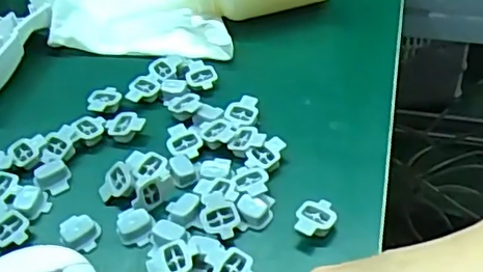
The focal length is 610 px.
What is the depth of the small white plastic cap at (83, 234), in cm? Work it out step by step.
Edge pixels: (59, 233), (101, 233)
True size: about 2.4 cm
Size in the image = 101 - 59 = 42 px
Depth = focal length * true size / size in the image = 610 * 2.4 / 42 = 34.9 cm
